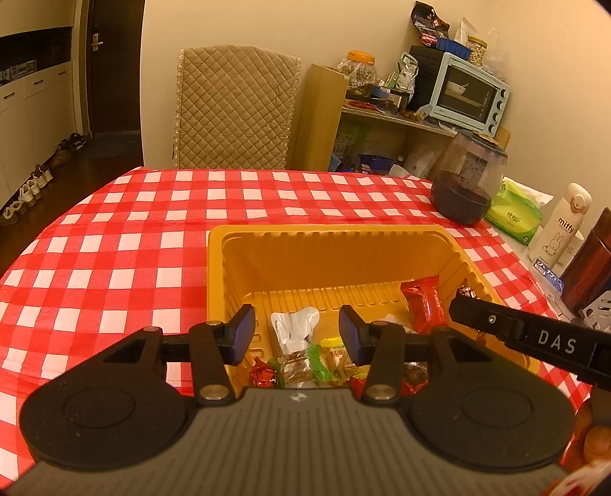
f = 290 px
Query: how far the surface at column 393, row 170 from the surface at column 401, row 68
In inches, please. Return JSON.
Result: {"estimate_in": 18.7}
Query: Which is further into the scene, the surface at column 463, row 169 or the surface at column 401, row 68? Return JSON.
Result: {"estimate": "surface at column 401, row 68"}
Query: the depth at the surface at column 358, row 371? In inches, please. Return JSON.
Result: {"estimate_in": 8.1}
